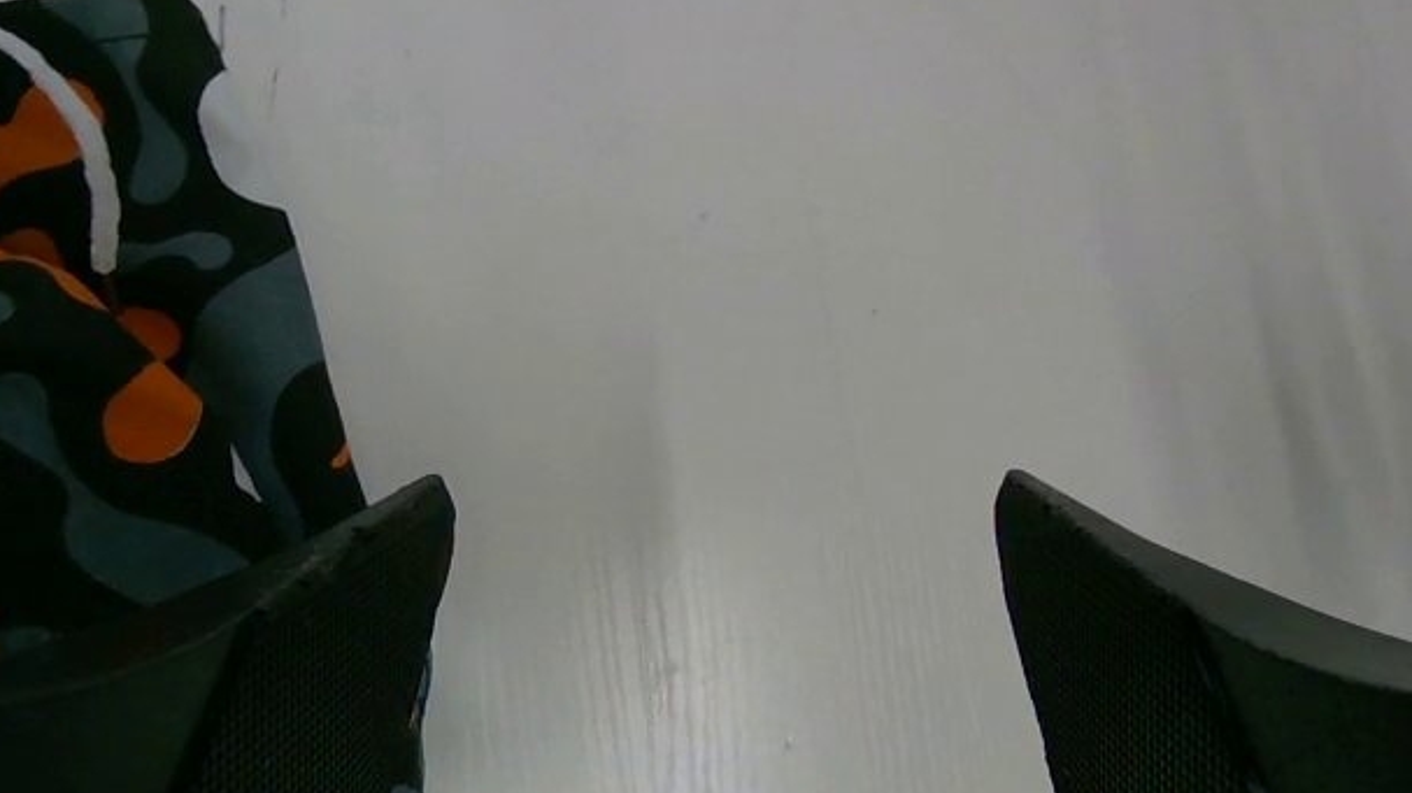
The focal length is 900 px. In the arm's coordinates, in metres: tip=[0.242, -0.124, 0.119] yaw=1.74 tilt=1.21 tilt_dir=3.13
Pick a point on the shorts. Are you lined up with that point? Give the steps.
Shorts: at (119, 361)
Spot straight below the gripper: (542, 566)
Gap right in the picture ≈ -0.091 m
Gap up in the picture ≈ 0.025 m
Picture right, in the arm's axes = (cos(yaw), sin(yaw)) = (cos(1.74), sin(1.74)) = (-0.168, 0.986)
Picture up, in the arm's axes = (-sin(yaw), cos(yaw)) = (-0.986, -0.168)
Move = gap right × picture right + gap up × picture up = -0.091 × (-0.168, 0.986) + 0.025 × (-0.986, -0.168) = (-0.009, -0.094) m
New position = tip + move = (0.242, -0.124) + (-0.009, -0.094) = (0.233, -0.218) m
Distance to move = √((-0.009)² + (-0.094)²) = 0.094 m
Lined up (within 0.02 m)? 0.094 ≥ 0.02, so no
